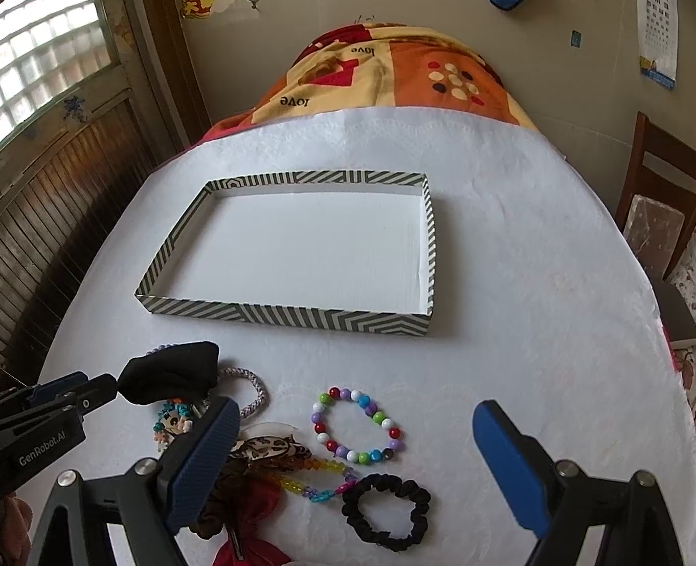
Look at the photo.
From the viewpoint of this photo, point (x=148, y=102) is 579 millimetres away.
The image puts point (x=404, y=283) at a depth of 320 millimetres.
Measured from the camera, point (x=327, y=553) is 167 millimetres away.
